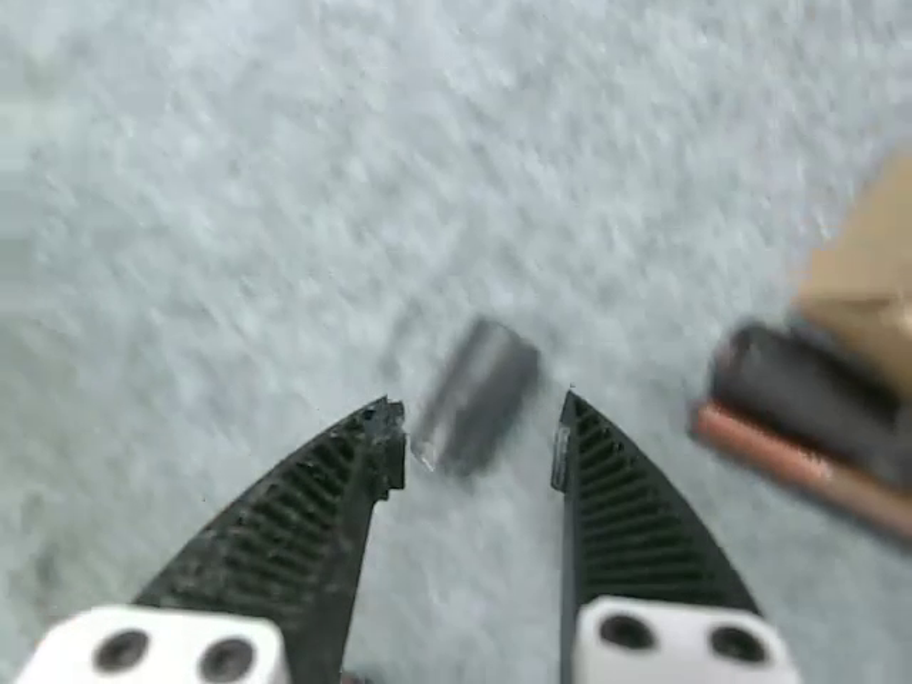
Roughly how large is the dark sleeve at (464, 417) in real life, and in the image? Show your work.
True size ≈ 3.8 cm
Opposite edges: (431, 469), (517, 335)
Apparent size = √((517 - 431)² + (469 - 335)²) = 159 px
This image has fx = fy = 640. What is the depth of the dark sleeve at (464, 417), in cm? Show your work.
Distance = focal length · true size / apparent size = 640 · 3.8 / 159 = 15.3 cm
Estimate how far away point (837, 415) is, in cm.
13.8
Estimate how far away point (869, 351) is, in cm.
13.7
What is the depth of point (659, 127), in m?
0.15
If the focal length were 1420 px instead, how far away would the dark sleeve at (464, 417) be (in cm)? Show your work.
Distance = focal length · true size / apparent size = 1420 · 3.8 / 159 = 33.9 cm
